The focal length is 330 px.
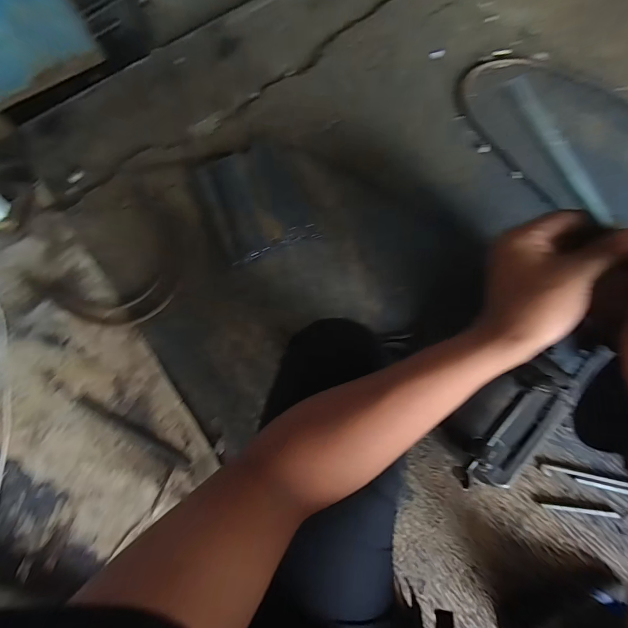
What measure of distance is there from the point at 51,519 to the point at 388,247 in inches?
41.45

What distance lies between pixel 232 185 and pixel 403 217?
0.497 m

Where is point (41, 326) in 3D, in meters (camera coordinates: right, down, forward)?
(-0.665, 0.030, 0.812)

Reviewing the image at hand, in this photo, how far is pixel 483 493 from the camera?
2.305 feet

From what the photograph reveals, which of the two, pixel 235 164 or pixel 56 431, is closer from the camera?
pixel 56 431

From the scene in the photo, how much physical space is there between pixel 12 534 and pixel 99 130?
3.343 ft

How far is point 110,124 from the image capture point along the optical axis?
950 mm

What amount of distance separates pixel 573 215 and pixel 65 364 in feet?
3.192

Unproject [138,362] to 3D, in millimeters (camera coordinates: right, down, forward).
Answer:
(-418, 116, 795)

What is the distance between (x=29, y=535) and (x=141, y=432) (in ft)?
0.978

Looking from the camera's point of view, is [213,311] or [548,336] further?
[213,311]

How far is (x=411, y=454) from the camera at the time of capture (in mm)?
736

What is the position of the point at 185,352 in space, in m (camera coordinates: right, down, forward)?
(-0.301, 0.090, 0.783)

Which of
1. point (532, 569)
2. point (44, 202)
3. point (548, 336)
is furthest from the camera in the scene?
point (44, 202)

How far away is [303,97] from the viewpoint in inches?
38.46

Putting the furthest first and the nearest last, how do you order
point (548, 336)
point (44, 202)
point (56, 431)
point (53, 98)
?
point (53, 98)
point (44, 202)
point (56, 431)
point (548, 336)

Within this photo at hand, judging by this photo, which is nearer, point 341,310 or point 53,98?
point 341,310

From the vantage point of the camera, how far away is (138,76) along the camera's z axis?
0.932m

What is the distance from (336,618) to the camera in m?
0.331

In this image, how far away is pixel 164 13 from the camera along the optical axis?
1.167m

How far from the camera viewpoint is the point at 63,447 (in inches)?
29.50

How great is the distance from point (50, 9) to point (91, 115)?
259 millimetres

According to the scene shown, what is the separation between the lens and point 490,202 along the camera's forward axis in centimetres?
90.2
